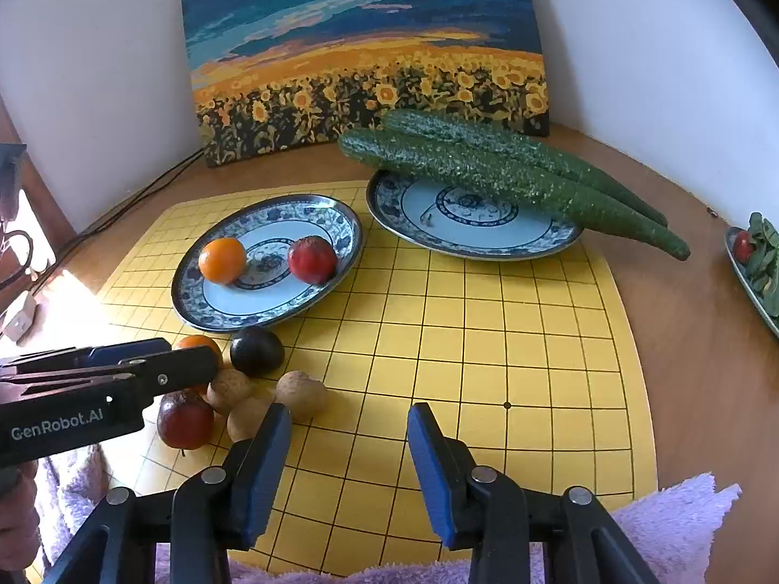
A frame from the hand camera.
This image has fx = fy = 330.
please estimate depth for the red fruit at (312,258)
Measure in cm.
roughly 19.3 cm
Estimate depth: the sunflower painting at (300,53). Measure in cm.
roughly 32.2 cm
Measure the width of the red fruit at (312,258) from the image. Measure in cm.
roughly 3.0 cm
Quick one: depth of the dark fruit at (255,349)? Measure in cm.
roughly 16.6 cm
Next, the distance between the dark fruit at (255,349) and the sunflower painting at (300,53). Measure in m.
roughly 0.398 m
